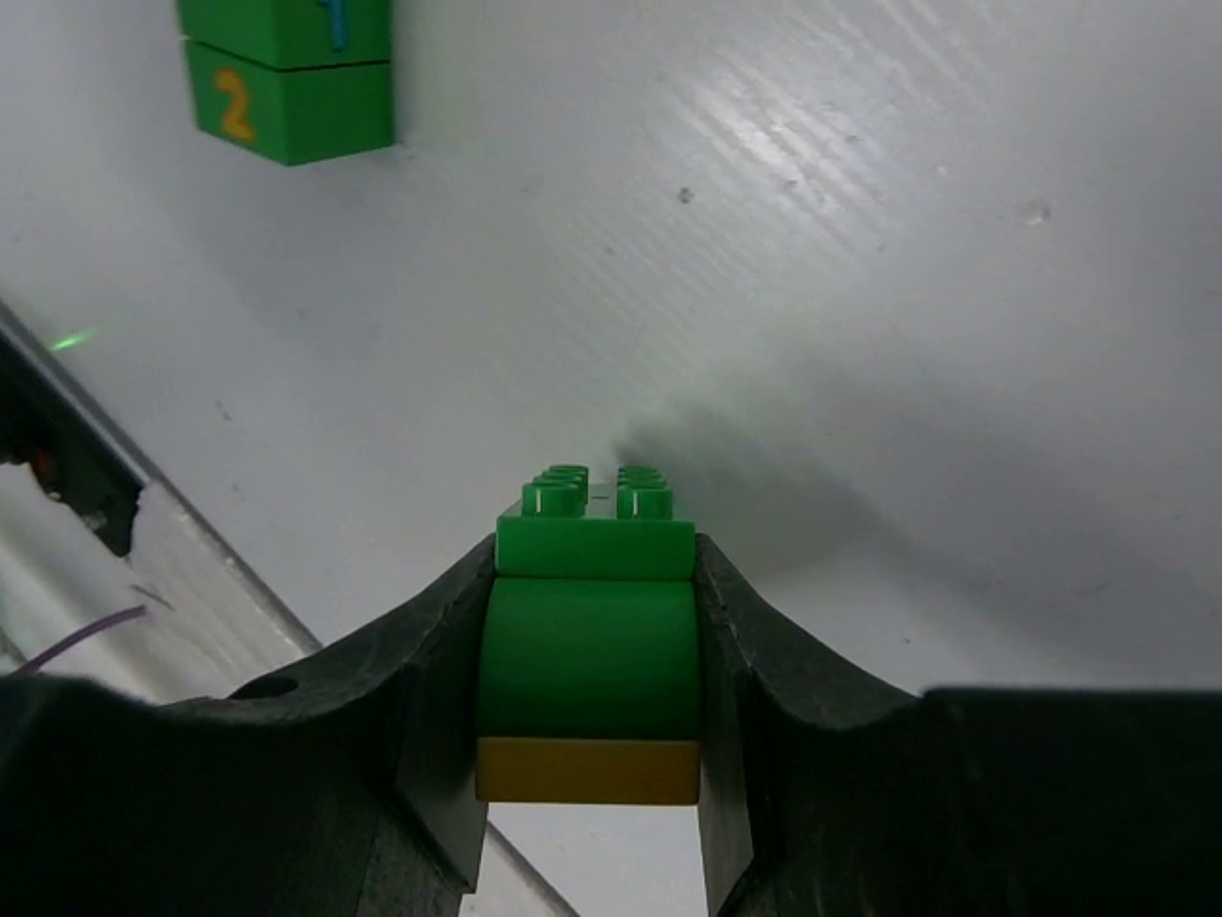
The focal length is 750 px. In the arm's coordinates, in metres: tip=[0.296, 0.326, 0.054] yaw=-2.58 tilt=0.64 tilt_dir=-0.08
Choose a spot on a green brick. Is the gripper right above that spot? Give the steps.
Green brick: at (583, 660)
Where the gripper would land: (687, 465)
Offset right in the image ≈ 0.018 m (measured in the arm's xy plane; from this camera angle, the point appears left of the landing spot)
Offset up in the image ≈ 0.006 m (measured in the arm's xy plane; from this camera angle, the point appears below the landing spot)
Image right, in the arm's axes = (cos(yaw), sin(yaw)) = (cos(-2.58), sin(-2.58)) = (-0.846, -0.533)
Image up, in the arm's axes = (-sin(yaw), cos(yaw)) = (0.533, -0.846)
Move = offset right × image right + offset up × image up = 0.018 × (-0.846, -0.533) + 0.006 × (0.533, -0.846) = (-0.012, -0.015) m
New position = tip + move = (0.296, 0.326) + (-0.012, -0.015) = (0.284, 0.311) m
Length of the move = √((-0.012)² + (-0.015)²) = 0.019 m
Lined up (within 0.02 m)? 0.019 < 0.02, so yes
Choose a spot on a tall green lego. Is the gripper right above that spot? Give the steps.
Tall green lego: at (291, 77)
Where the gripper would land: (687, 465)
Offset right in the image ≈ -0.079 m
Offset up in the image ≈ 0.083 m
Image right, in the arm's axes = (cos(yaw), sin(yaw)) = (cos(-2.58), sin(-2.58)) = (-0.846, -0.533)
Image up, in the arm's axes = (-sin(yaw), cos(yaw)) = (0.533, -0.846)
Move = offset right × image right + offset up × image up = -0.079 × (-0.846, -0.533) + 0.083 × (0.533, -0.846) = (0.111, -0.028) m
New position = tip + move = (0.296, 0.326) + (0.111, -0.028) = (0.407, 0.298) m
Length of the move = √(0.111² + (-0.028)²) = 0.114 m
Lined up (within 0.02 m)? 0.114 ≥ 0.02, so no
